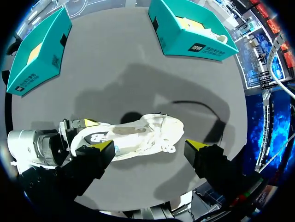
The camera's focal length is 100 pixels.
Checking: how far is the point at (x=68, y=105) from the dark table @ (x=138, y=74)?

9.9 in

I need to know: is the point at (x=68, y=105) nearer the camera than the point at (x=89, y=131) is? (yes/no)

no

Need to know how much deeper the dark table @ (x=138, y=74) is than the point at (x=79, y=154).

9.2 in

